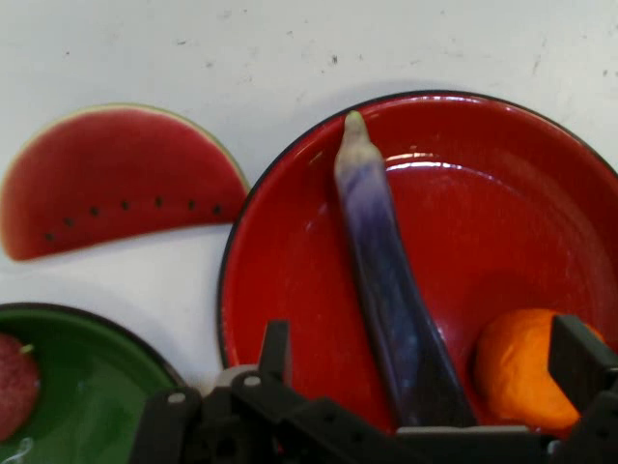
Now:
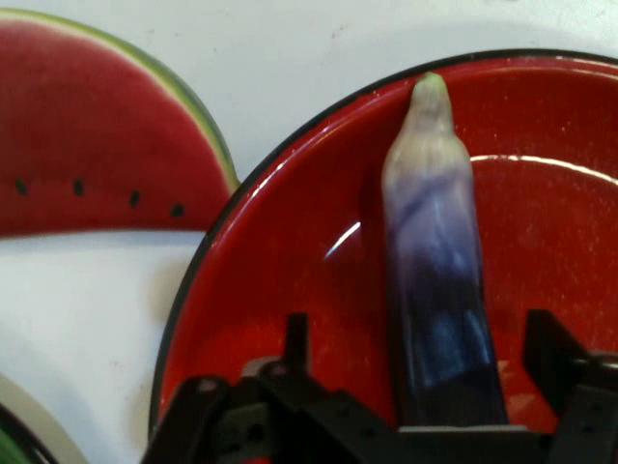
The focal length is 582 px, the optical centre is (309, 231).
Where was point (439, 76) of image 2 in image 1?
[358, 112]
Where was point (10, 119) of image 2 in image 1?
[118, 165]
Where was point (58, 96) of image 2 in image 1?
[146, 148]
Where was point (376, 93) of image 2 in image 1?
[324, 125]
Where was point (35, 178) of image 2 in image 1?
[132, 199]
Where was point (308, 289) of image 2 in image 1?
[300, 248]
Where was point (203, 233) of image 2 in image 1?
[232, 224]
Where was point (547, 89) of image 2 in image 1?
[421, 113]
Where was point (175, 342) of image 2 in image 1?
[227, 276]
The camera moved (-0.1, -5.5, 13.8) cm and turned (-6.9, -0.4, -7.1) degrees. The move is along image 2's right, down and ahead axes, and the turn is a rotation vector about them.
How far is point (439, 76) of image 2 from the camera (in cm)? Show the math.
In image 1: (358, 112)
Lens distortion: small
With the camera's turn undone = (358, 112) rotated by (6.9, 0.4, 7.1) degrees = (383, 44)
Shift in x = 383 − 439 = -56 px
Pixels from centre = 383 − 309 = 74 px
Depth = (focal length × move right − pixels from centre × move ahead) ÷ shift = (582 × (-0.1) − 74 × 13.8) ÷ (-56) = (-58.2 − 1021.2) ÷ (-56) = -1079.4 ÷ (-56) = 19.3 cm
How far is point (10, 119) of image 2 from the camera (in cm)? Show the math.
In image 1: (118, 165)
Lens distortion: small
With the camera's turn undone = (118, 165) rotated by (6.9, 0.4, 7.1) degrees = (132, 69)
Shift in x = 132 − 10 = 122 px
Pixels from centre = 132 − 309 = -177 px
Depth = (focal length × move right − pixels from centre × move ahead) ÷ shift = (582 × (-0.1) − (-177) × 13.8) ÷ 122 = (-58.2 − (-2442.6)) ÷ 122 = 2384.4 ÷ 122 = 19.5 cm
